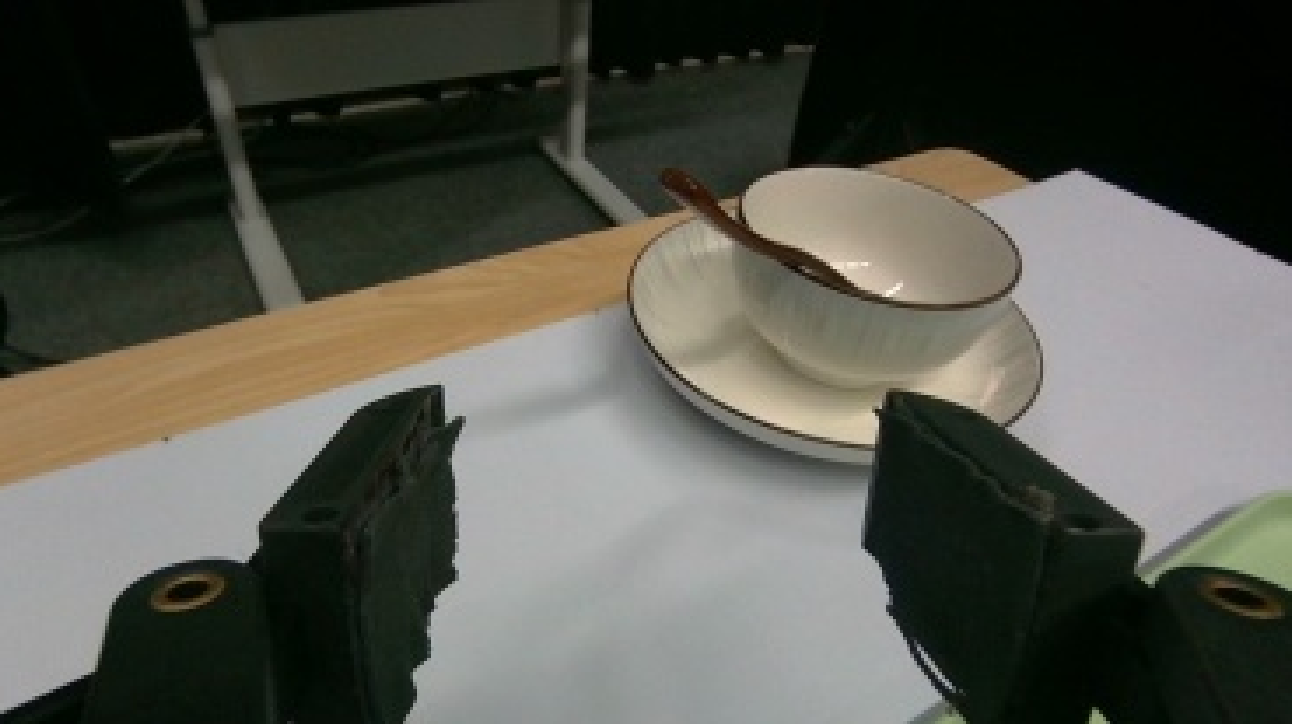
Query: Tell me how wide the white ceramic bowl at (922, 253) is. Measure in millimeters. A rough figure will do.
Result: 108
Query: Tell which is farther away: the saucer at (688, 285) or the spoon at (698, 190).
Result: saucer
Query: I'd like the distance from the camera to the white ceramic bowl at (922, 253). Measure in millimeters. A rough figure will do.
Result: 343
